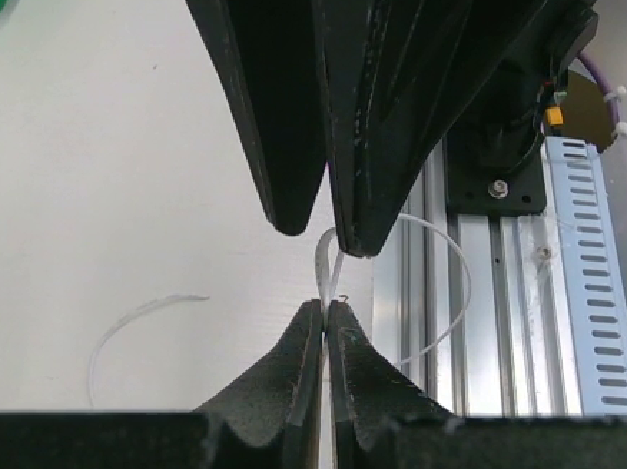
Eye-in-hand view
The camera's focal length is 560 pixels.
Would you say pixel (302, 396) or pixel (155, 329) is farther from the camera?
pixel (155, 329)
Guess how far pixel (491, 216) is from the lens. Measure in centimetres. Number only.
39.5
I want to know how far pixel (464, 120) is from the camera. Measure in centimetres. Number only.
40.8
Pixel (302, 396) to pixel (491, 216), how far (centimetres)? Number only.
33.8
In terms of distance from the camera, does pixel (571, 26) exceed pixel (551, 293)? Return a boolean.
False
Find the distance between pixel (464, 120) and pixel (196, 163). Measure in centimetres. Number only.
19.7
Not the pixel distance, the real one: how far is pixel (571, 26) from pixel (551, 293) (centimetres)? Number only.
16.6
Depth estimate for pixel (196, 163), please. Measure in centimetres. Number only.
41.2
